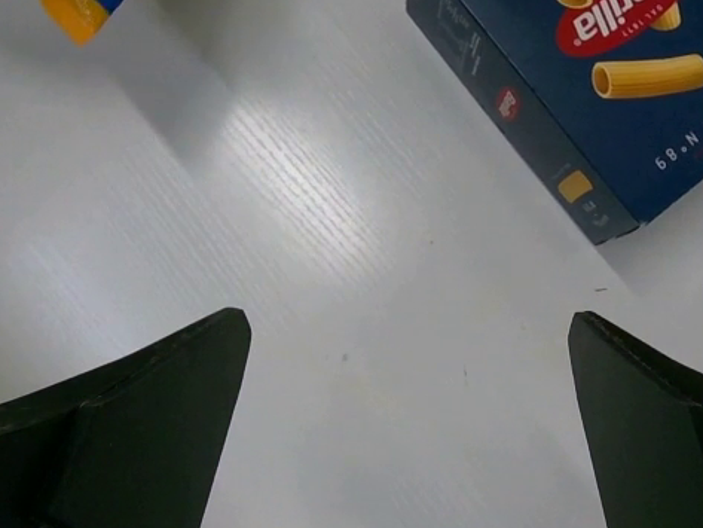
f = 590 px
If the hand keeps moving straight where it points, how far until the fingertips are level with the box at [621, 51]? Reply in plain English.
Moving straight along its axis, the tool tip reaches the level of the box at [621, 51] after 18.8 cm.
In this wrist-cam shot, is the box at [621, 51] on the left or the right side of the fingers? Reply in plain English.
The box at [621, 51] is positioned to the gripper's right.
